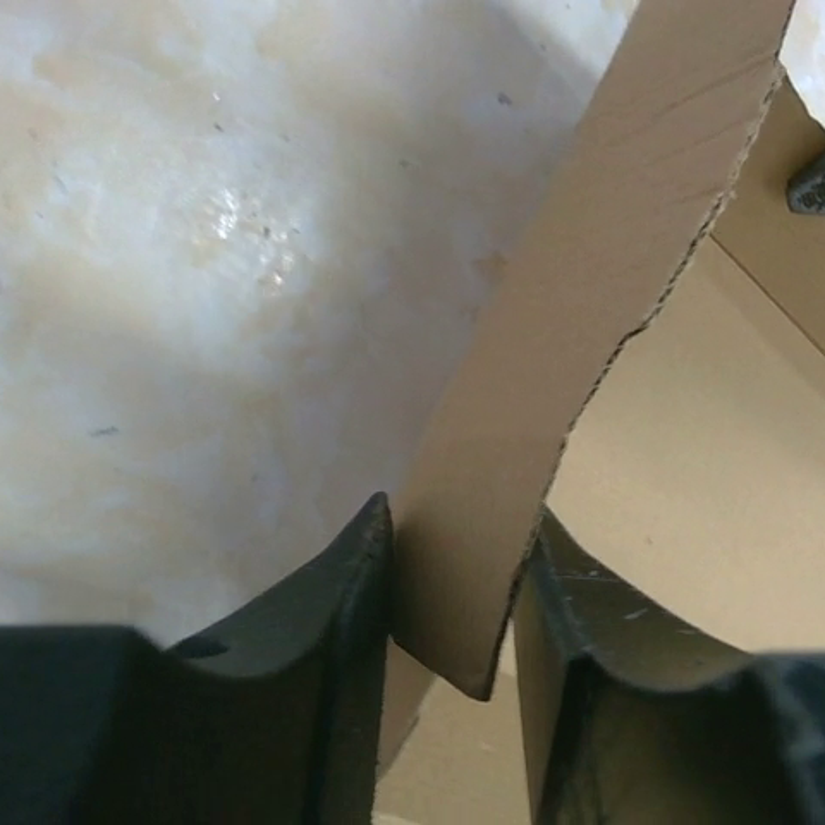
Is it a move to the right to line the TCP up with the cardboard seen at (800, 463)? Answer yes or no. yes
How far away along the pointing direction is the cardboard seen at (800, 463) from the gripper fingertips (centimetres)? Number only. 10.8
